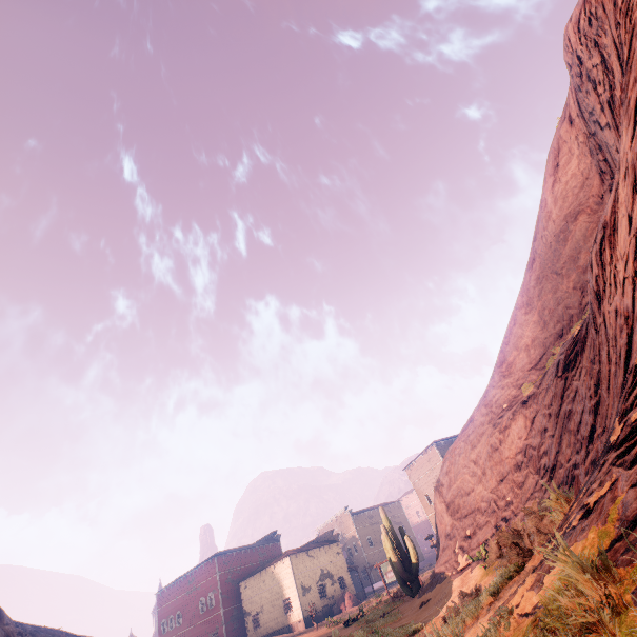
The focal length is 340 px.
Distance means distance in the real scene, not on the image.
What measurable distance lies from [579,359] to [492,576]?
655cm

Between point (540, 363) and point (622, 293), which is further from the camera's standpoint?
point (540, 363)

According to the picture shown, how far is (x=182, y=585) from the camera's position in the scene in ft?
159

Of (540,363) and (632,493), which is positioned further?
(540,363)

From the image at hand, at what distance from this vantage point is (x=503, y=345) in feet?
57.8

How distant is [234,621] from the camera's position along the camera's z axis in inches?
1665

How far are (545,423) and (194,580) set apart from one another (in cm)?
5562

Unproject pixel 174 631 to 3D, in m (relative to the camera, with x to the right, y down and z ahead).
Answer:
(-20.13, 43.91, 46.78)

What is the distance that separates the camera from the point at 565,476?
790 centimetres

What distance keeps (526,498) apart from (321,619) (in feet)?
133

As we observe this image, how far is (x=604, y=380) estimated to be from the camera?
20.2 ft

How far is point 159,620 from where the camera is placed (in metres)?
49.5

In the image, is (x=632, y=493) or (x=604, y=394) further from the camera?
(x=604, y=394)

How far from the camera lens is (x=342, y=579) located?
43.9 m

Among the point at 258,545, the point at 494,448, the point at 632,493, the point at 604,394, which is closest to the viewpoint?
the point at 632,493

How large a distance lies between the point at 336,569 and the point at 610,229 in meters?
52.2

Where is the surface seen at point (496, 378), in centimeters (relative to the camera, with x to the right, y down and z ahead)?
(941, 320, 1753)

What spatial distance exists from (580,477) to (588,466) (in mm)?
467

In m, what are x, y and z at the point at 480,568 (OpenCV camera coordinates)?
(5.05, 7.76, 10.21)

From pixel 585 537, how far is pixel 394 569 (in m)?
18.0

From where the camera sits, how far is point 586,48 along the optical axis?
826 cm

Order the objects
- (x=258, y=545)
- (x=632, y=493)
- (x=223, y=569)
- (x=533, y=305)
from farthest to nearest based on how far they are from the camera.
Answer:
1. (x=258, y=545)
2. (x=223, y=569)
3. (x=533, y=305)
4. (x=632, y=493)

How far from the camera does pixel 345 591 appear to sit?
42.9 m
